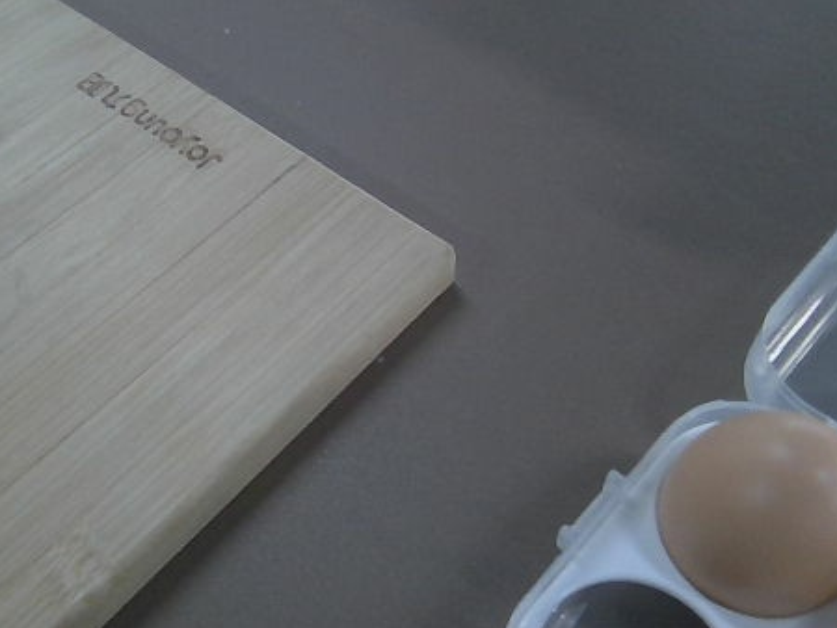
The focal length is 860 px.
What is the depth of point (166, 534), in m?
0.23
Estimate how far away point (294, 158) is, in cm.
29.1
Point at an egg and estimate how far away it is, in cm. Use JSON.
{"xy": [765, 502], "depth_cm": 17.6}
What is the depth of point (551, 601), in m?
0.19
